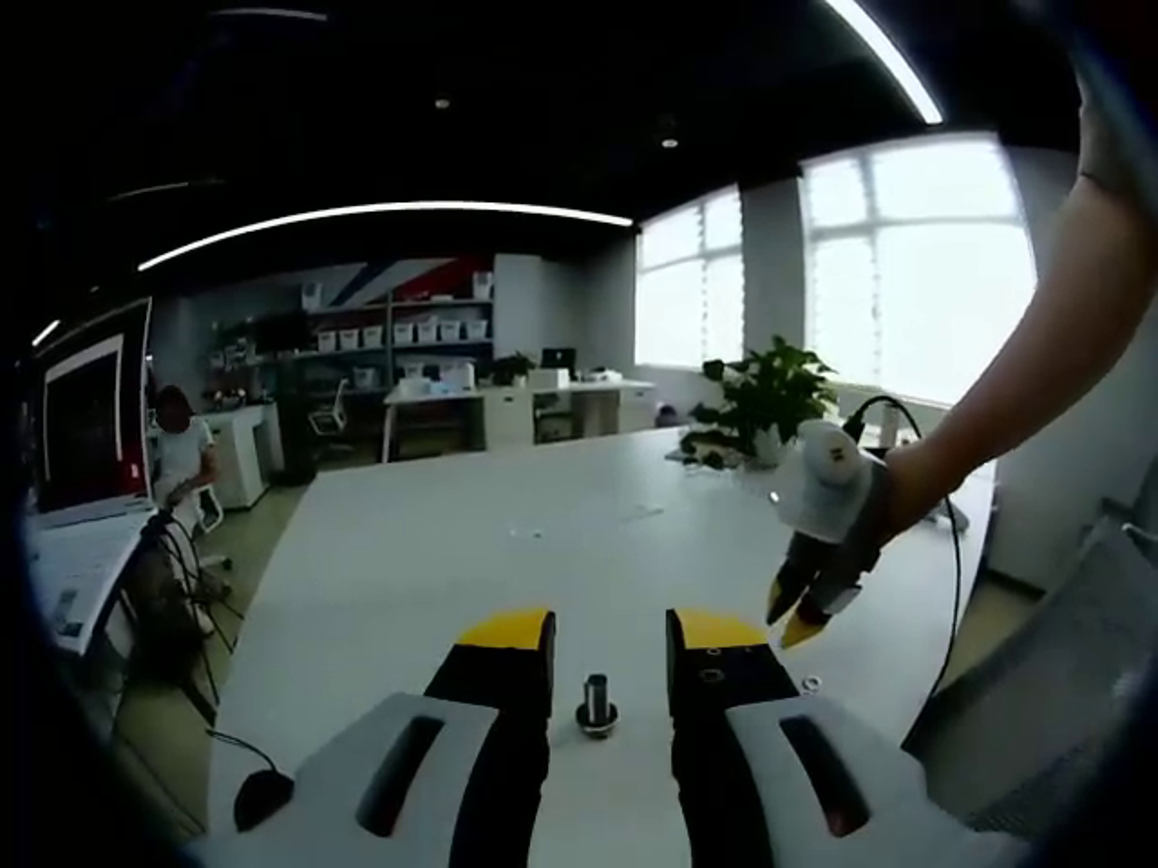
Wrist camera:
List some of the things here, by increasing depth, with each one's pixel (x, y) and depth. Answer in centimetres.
1. white desk: [375, 574]; 47.8 cm
2. green potted plant: [766, 396]; 97.9 cm
3. green potted plant: [503, 371]; 377.4 cm
4. white desk: [607, 416]; 397.9 cm
5. white office chair: [330, 422]; 411.4 cm
6. computer monitor: [563, 357]; 420.7 cm
7. white storage bin: [371, 337]; 512.5 cm
8. white storage bin: [366, 378]; 520.6 cm
9. white storage bin: [402, 333]; 530.9 cm
10. white storage bin: [427, 331]; 547.7 cm

